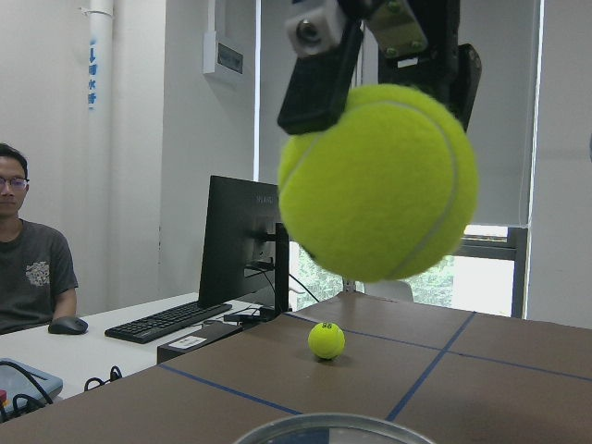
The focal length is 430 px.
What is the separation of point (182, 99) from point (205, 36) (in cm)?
43.1

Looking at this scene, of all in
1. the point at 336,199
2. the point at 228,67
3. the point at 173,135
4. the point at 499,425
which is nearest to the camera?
the point at 336,199

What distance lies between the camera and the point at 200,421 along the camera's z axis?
562 millimetres

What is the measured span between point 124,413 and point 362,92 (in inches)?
22.94

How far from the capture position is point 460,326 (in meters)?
1.062

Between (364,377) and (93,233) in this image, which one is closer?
(364,377)

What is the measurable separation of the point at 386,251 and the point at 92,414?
58.2 centimetres

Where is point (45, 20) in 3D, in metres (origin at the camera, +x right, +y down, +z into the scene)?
(-1.377, -1.118, 2.350)

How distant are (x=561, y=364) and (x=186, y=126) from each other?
214.0 centimetres

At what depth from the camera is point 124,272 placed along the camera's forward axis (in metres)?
2.440

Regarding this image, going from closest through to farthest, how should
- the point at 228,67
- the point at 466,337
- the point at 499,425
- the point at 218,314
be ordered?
the point at 499,425, the point at 466,337, the point at 218,314, the point at 228,67

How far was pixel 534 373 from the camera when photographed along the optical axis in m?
0.776

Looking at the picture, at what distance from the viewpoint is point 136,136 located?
2.364 metres

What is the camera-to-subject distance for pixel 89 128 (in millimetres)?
2379

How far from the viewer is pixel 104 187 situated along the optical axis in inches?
95.53

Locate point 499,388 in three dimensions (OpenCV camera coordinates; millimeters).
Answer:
(332, 271, 702)

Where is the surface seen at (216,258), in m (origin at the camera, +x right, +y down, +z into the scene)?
(-0.192, 0.084, 1.042)

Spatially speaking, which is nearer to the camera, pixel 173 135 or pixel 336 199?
pixel 336 199

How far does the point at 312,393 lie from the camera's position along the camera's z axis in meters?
0.657

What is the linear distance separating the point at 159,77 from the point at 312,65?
2.373 metres

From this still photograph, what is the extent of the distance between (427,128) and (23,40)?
2764mm

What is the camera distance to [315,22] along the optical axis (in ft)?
0.423
